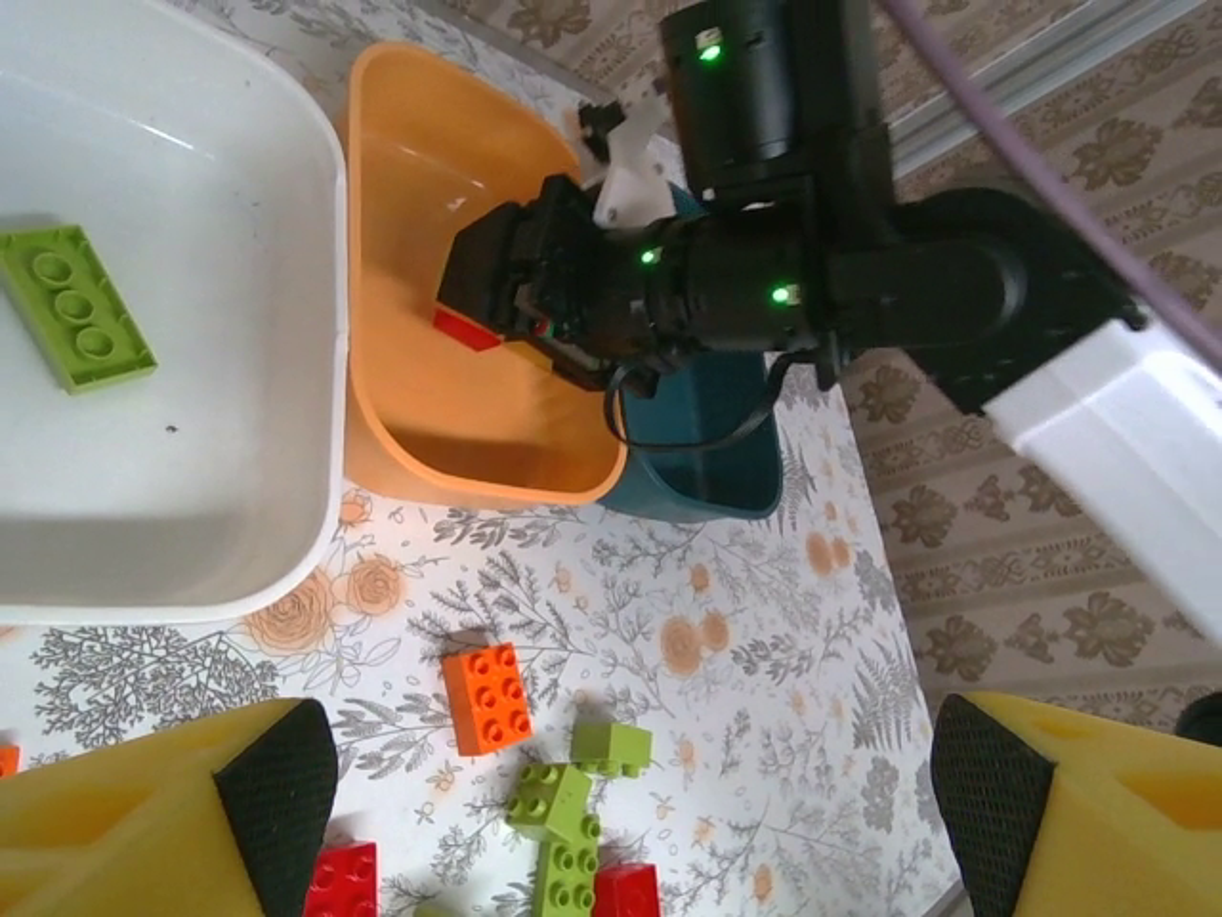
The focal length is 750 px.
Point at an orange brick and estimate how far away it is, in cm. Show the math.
Location: (485, 692)
Edges: (475, 652), (498, 749)
Apparent size = sqrt((498 - 475)^2 + (749 - 652)^2) = 100 px
True size: about 4.6 cm
Depth = focal length * true size / apparent size = 750 * 4.6 / 100 = 34.5 cm
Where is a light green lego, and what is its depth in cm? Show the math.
Location: (548, 797)
Edges: (538, 839), (558, 765)
Apparent size = sqrt((558 - 538)^2 + (839 - 765)^2) = 77 px
True size: about 3.5 cm
Depth = focal length * true size / apparent size = 750 * 3.5 / 77 = 34.1 cm
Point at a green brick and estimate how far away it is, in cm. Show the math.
Location: (62, 291)
Edges: (28, 231), (113, 383)
Apparent size = sqrt((113 - 28)^2 + (383 - 231)^2) = 174 px
True size: about 6.5 cm
Depth = focal length * true size / apparent size = 750 * 6.5 / 174 = 28.0 cm
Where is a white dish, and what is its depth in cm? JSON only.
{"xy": [167, 497], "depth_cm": 29.8}
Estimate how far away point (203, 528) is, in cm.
30.4
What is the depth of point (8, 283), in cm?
27.1
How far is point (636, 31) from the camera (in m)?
0.610
